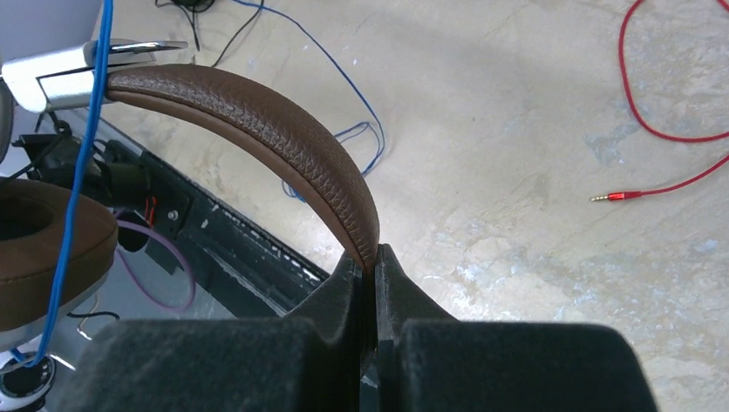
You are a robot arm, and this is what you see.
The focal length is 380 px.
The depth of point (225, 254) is 20 inches.
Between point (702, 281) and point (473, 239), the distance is 7 inches.
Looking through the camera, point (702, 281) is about 12 inches away.
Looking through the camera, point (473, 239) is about 15 inches away.
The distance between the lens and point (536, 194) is 14 inches.
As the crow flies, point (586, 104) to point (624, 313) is 7 inches.
